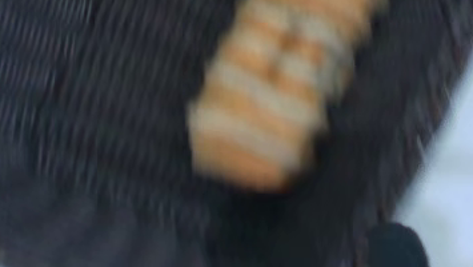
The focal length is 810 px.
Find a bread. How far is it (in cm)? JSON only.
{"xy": [295, 34], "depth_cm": 37.7}
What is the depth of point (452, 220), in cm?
42.1
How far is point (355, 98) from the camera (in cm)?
37.5
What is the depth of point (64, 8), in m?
0.402
